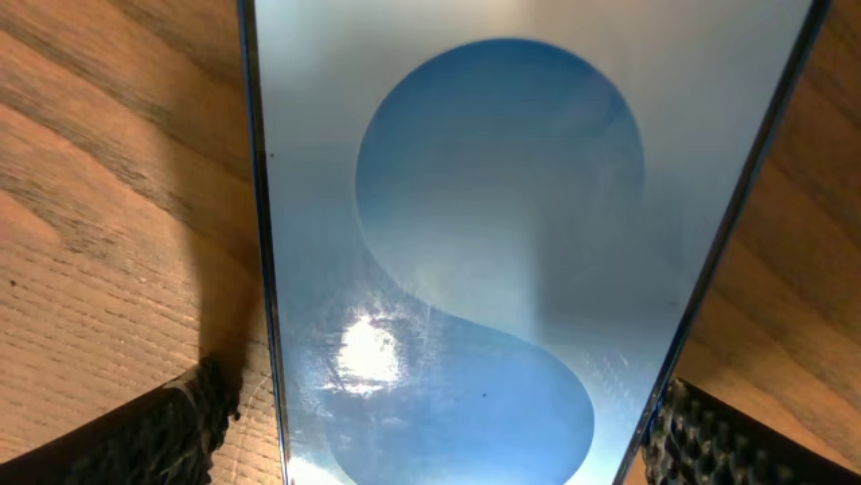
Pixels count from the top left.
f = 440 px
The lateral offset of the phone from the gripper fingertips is 1.3cm to the right.
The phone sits 7.2cm from the camera.
